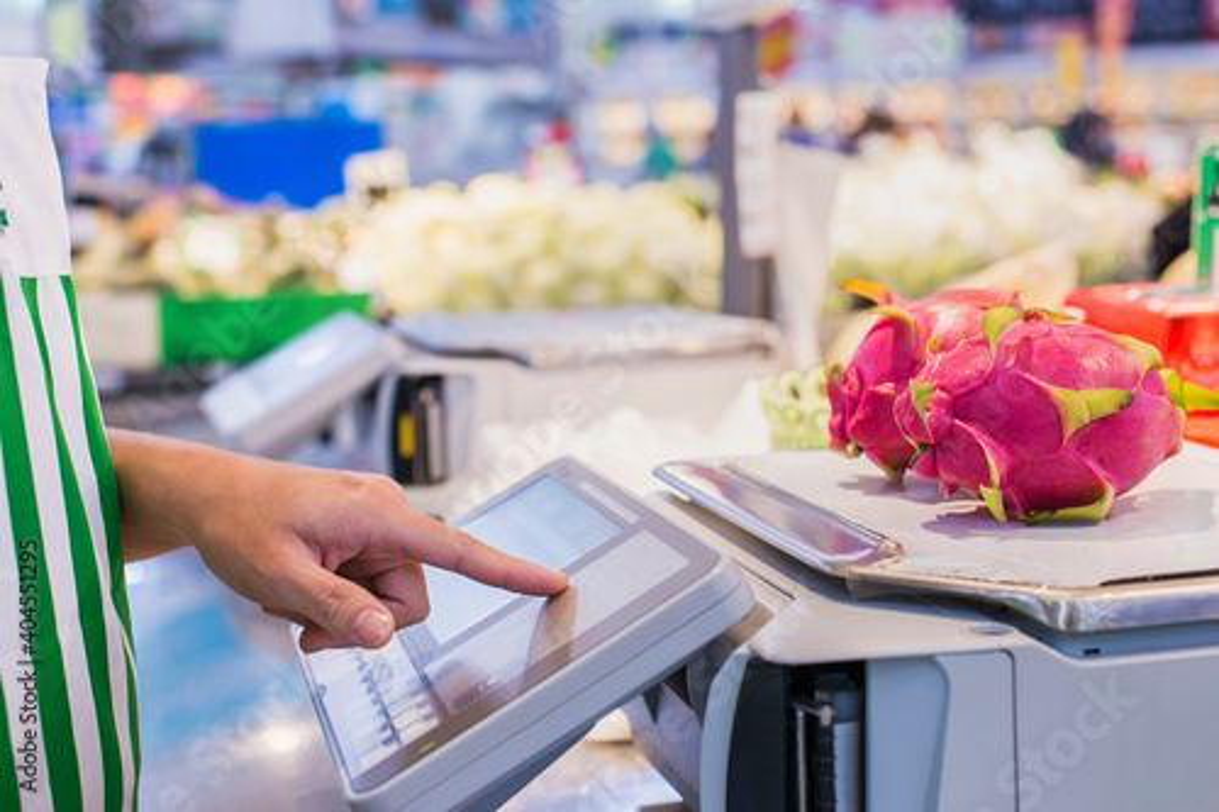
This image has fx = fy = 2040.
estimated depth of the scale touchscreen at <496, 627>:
1105 millimeters
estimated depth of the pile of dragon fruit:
1093 millimeters
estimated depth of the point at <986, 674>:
989 millimeters
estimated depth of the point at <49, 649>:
1133 millimeters
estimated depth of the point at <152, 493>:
1212 millimeters
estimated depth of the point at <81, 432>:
1160 millimeters
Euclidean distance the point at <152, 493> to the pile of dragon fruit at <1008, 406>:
503 millimeters
